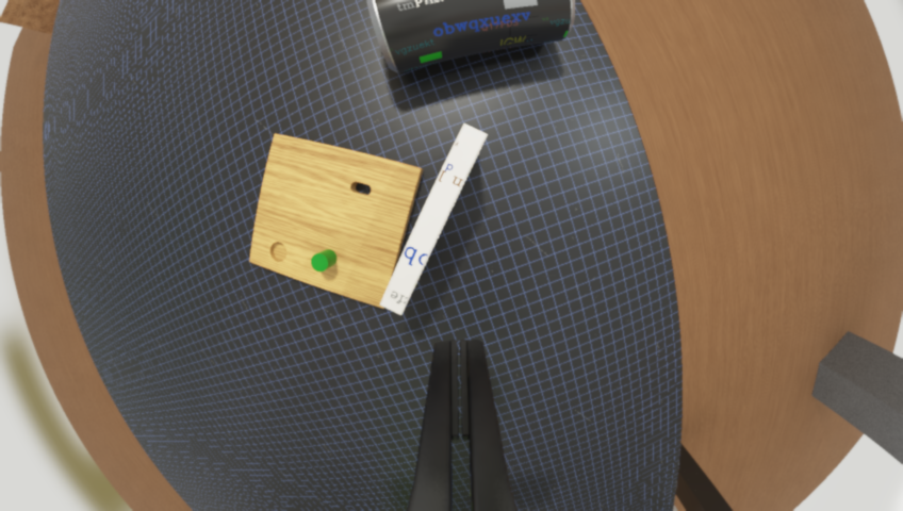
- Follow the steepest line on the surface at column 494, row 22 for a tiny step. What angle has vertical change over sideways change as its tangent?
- about 53 deg
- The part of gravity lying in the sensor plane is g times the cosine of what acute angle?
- about 79 deg
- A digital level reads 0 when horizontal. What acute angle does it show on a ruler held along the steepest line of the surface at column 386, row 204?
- about 0 deg
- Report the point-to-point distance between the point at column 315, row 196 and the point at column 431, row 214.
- about 110 mm
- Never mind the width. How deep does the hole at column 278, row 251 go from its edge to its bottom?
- about 5 mm
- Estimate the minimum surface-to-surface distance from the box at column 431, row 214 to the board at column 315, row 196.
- about 6 mm
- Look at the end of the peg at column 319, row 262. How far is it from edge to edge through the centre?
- about 13 mm
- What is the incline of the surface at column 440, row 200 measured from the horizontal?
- about 0 deg
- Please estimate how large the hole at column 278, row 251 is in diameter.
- about 16 mm
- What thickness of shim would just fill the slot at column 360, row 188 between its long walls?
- about 8 mm
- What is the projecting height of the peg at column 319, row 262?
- about 17 mm
